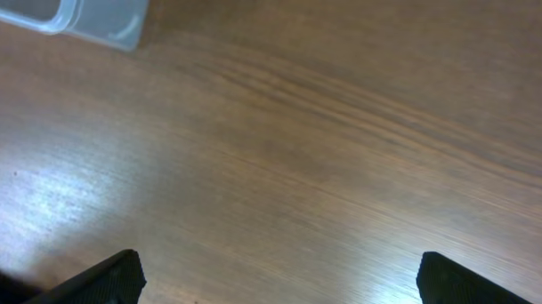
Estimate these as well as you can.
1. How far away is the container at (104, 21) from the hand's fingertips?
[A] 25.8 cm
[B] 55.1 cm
[A] 25.8 cm
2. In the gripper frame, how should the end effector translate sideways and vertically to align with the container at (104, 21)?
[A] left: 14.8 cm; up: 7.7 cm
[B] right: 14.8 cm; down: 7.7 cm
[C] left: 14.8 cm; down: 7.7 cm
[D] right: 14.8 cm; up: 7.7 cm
[A] left: 14.8 cm; up: 7.7 cm
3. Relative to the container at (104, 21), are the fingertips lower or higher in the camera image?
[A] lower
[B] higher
[A] lower
